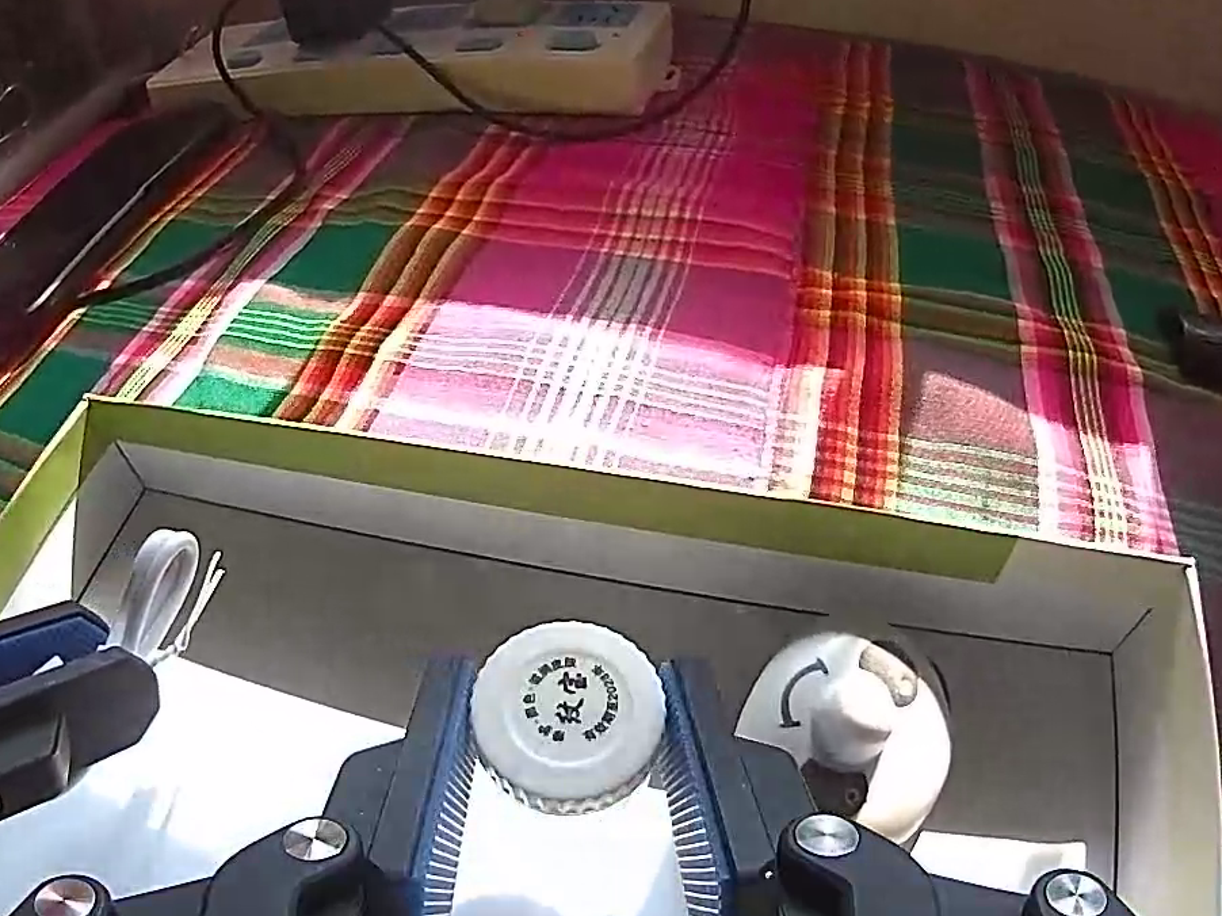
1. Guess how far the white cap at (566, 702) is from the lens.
~11.0 centimetres
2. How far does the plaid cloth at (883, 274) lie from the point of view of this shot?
~23.2 centimetres
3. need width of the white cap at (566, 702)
~2.6 centimetres
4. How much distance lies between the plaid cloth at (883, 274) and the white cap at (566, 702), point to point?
~18.0 centimetres
